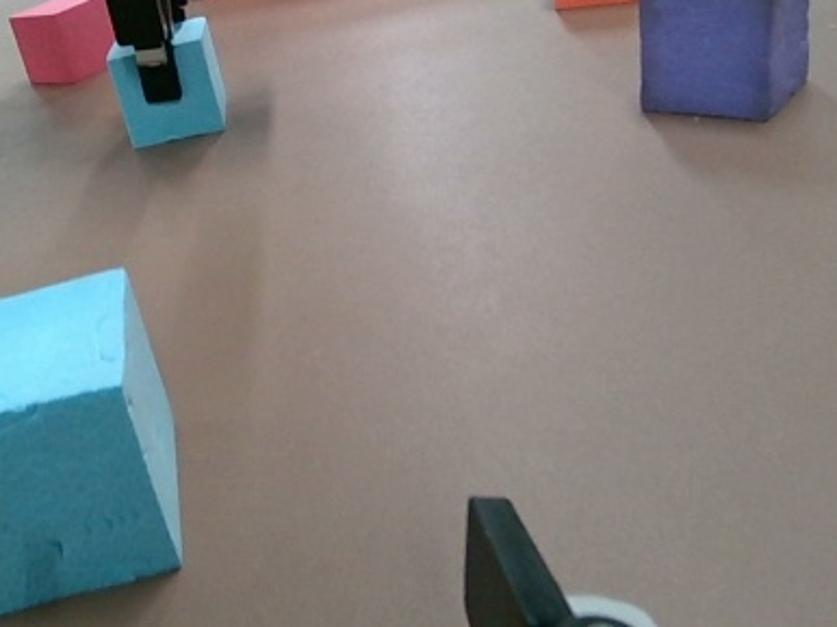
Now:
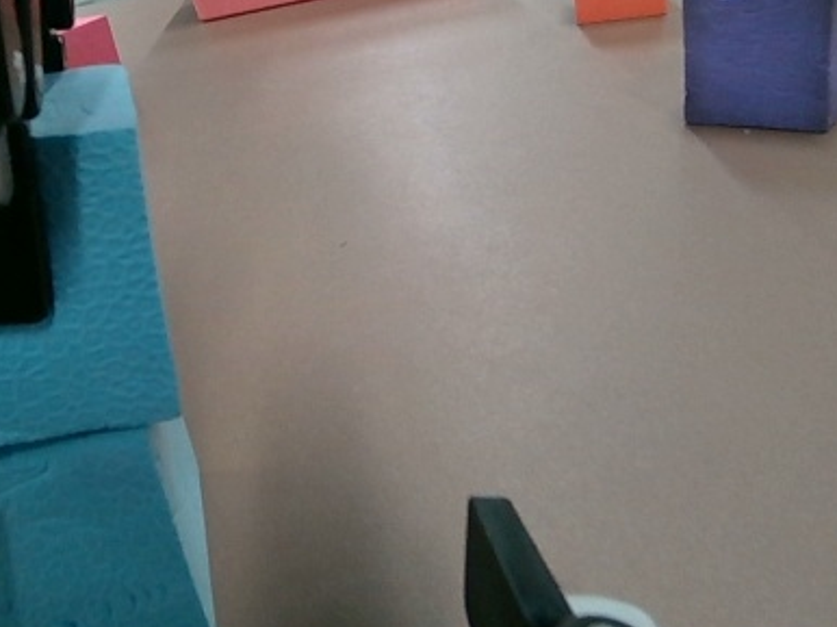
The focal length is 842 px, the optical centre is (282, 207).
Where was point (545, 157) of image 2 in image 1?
[509, 140]
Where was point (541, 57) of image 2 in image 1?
[517, 42]
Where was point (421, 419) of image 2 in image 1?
[372, 378]
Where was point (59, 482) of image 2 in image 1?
[46, 423]
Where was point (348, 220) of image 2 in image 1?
[322, 197]
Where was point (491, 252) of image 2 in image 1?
[449, 229]
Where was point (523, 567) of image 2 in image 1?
on the gripper
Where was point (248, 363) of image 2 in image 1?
[223, 327]
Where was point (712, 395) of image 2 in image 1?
[627, 360]
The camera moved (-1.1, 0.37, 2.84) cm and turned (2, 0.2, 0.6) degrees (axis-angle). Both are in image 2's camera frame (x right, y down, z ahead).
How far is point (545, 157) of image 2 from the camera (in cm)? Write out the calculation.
In image 1: (509, 140)
Lens distortion: small
With the camera's turn undone = (509, 140) rotated by (-2, -0.2, -0.6) degrees = (505, 167)
Shift in x = 505 - 545 = -40 px
Pixels from centre = 505 - 282 = 223 px
Depth = (focal length × move right - pixels from centre × move ahead) / shift = (842 × (-1.1) - 223 × 2.84) / (-40) = (-926.2 - 633.32) / (-40) = -1559.52 / (-40) = 39.0 cm
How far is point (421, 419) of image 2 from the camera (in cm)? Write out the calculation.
In image 1: (372, 378)
Lens distortion: small
With the camera's turn undone = (372, 378) rotated by (-2, -0.2, -0.6) degrees = (372, 408)
Shift in x = 372 - 421 = -49 px
Pixels from centre = 372 - 282 = 90 px
Depth = (focal length × move right - pixels from centre × move ahead) / shift = (842 × (-1.1) - 90 × 2.84) / (-49) = (-926.2 - 255.6) / (-49) = -1181.8 / (-49) = 24.1 cm
